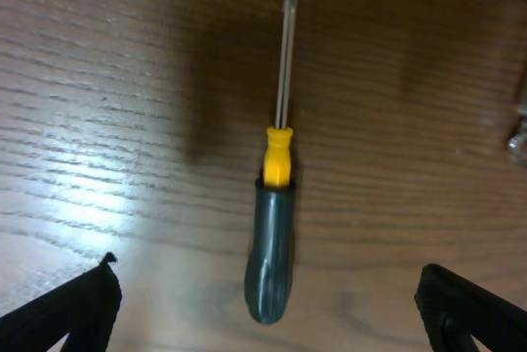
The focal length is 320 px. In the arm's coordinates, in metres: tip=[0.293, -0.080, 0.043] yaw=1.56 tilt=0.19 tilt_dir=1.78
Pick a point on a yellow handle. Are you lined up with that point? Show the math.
Yellow handle: at (278, 166)
Spot straight below the gripper: (242, 203)
Offset right in the picture ~ 0.014 m
Offset up in the picture ~ 0.022 m
Picture right, in the arm's axes = (cos(yaw), sin(yaw)) = (cos(1.56), sin(1.56)) = (0.011, 1.000)
Picture up, in the arm's axes = (-sin(yaw), cos(yaw)) = (-1.000, 0.011)
Move = offset right * picture right + offset up * picture up = 0.014 * (0.011, 1.000) + 0.022 * (-1.000, 0.011) = (-0.022, 0.014) m
New position = tip + move = (0.293, -0.080) + (-0.022, 0.014) = (0.271, -0.066) m
Distance to move = sqrt((-0.022)**2 + 0.014**2) = 0.026 m
Lined up (within 0.02 m)? 0.026 >= 0.02, so no
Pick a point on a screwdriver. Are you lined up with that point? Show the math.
Screwdriver: at (269, 264)
Spot straight below the gripper: (242, 203)
Offset right in the picture ~ 0.010 m
Offset up in the picture ~ -0.024 m
Picture right, in the arm's axes = (cos(yaw), sin(yaw)) = (cos(1.56), sin(1.56)) = (0.011, 1.000)
Picture up, in the arm's axes = (-sin(yaw), cos(yaw)) = (-1.000, 0.011)
Move = offset right * picture right + offset up * picture up = 0.010 * (0.011, 1.000) + (-0.024) * (-1.000, 0.011) = (0.024, 0.010) m
New position = tip + move = (0.293, -0.080) + (0.024, 0.010) = (0.317, -0.070) m
Distance to move = sqrt(0.024**2 + 0.010**2) = 0.026 m
Lined up (within 0.02 m)? 0.026 >= 0.02, so no
